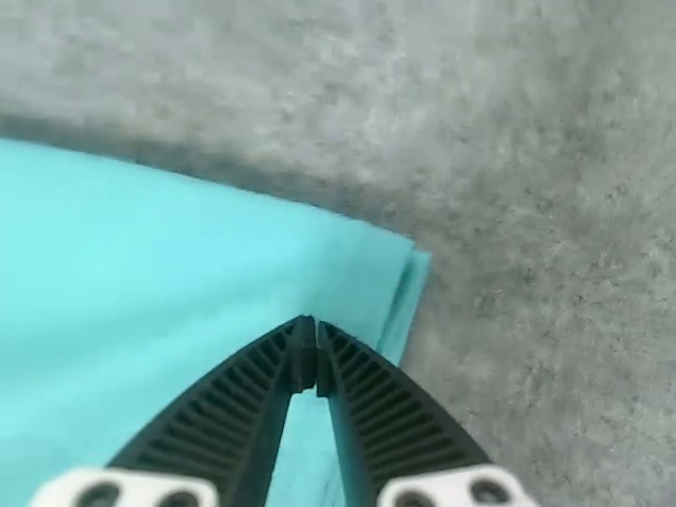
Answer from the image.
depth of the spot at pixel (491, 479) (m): 0.075
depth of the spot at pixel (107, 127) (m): 0.150
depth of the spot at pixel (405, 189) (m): 0.160
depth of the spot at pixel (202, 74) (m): 0.150
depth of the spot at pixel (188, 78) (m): 0.150
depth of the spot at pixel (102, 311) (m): 0.147
